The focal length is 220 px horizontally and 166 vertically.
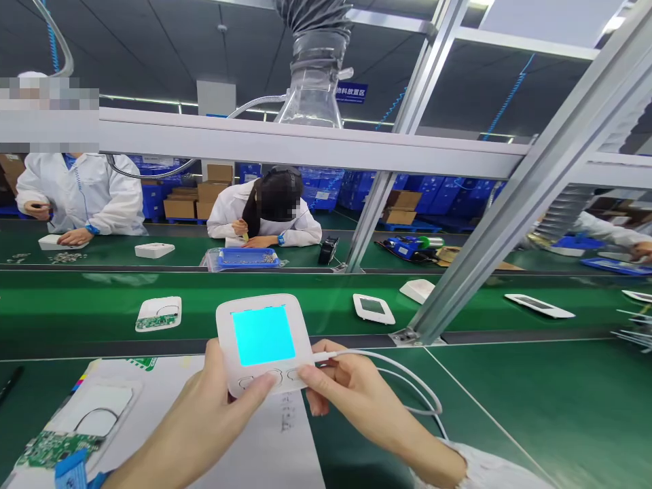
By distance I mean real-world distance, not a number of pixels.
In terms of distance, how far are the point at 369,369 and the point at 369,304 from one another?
43.8 cm

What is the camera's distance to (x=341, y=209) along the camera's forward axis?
596.1 cm

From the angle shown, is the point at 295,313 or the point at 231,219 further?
the point at 231,219

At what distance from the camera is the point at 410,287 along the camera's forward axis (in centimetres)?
76.0

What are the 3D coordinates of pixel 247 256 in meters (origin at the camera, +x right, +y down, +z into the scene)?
(-0.299, 0.060, 0.789)

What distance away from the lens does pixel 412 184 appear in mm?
5797

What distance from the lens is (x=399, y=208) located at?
4.87 m

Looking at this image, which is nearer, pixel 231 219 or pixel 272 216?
pixel 272 216

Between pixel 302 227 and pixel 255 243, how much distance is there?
10.06 inches

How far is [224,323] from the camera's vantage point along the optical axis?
211 millimetres

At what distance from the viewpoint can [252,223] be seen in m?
0.94

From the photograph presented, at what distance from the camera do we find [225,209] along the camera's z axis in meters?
0.93

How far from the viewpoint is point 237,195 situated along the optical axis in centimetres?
88.7

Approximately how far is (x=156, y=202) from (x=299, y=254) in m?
3.02

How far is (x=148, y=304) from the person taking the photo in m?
0.45

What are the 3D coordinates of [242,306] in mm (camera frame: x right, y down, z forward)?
(-90, 89, 221)

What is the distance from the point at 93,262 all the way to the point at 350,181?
5458 mm

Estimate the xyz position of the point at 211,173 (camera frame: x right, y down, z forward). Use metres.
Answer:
(-2.049, -1.730, 3.580)

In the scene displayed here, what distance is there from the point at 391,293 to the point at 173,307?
2.303 ft

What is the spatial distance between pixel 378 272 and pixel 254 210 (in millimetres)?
595
